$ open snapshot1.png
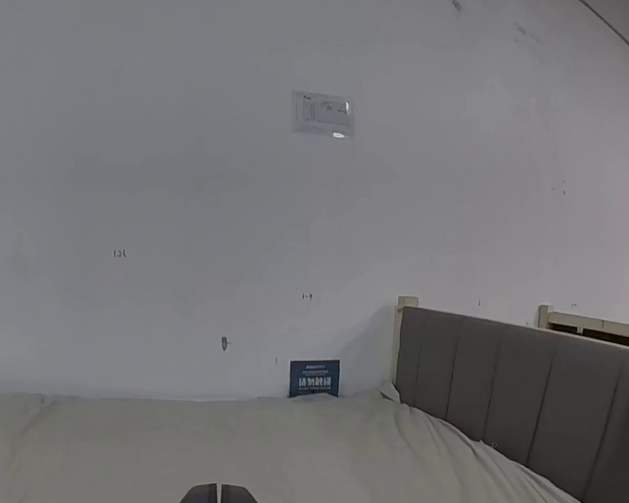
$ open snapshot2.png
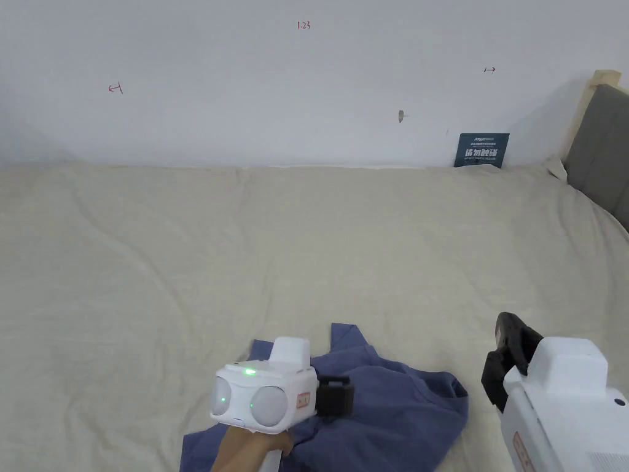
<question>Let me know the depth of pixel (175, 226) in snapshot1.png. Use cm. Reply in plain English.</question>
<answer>Estimated at 110.8 cm.</answer>
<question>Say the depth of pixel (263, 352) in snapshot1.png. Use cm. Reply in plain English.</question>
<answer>The depth is 116.2 cm.</answer>
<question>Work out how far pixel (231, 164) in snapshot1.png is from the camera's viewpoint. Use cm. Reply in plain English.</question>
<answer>Roughly 117.9 cm.</answer>
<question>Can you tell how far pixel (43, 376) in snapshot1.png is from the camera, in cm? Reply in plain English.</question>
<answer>About 92.4 cm from the camera.</answer>
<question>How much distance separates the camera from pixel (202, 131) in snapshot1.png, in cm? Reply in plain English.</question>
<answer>Close to 115.8 cm.</answer>
